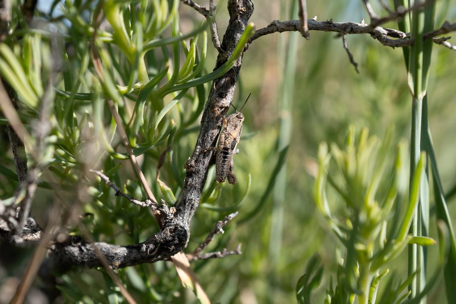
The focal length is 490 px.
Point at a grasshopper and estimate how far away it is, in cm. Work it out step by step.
Pixel: (228, 146)
Endpoints: (221, 182), (249, 94)
Apparent span = √((249 - 221)² + (182 - 94)²) = 92 px
Real span ≈ 2.8 cm
Depth = focal length · real span / apparent span = 490 · 2.8 / 92 = 14.9 cm
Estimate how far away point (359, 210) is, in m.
0.090
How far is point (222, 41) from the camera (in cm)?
10.6
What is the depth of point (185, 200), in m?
0.109
